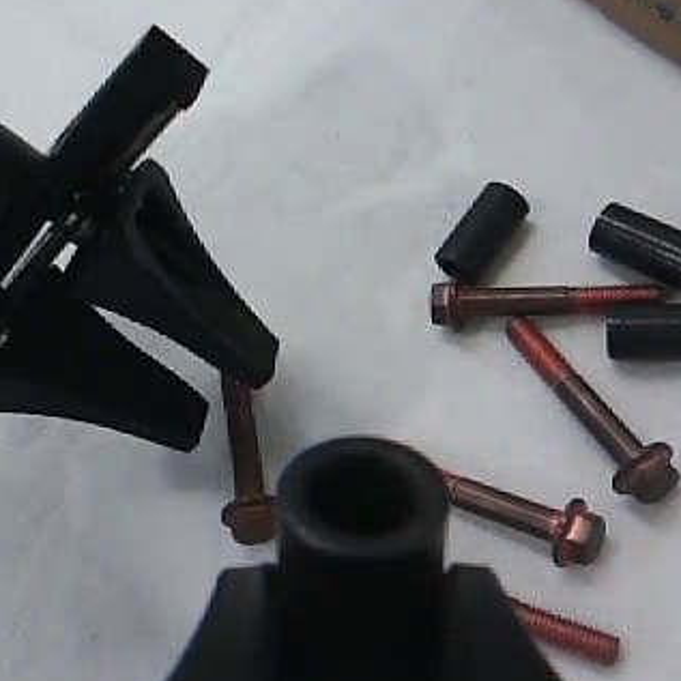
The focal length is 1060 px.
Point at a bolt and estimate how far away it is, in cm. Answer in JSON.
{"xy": [576, 533], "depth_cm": 30.4}
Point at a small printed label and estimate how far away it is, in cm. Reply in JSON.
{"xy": [647, 1], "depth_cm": 36.7}
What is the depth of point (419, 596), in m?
0.103
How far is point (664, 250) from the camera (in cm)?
33.4
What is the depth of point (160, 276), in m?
0.298
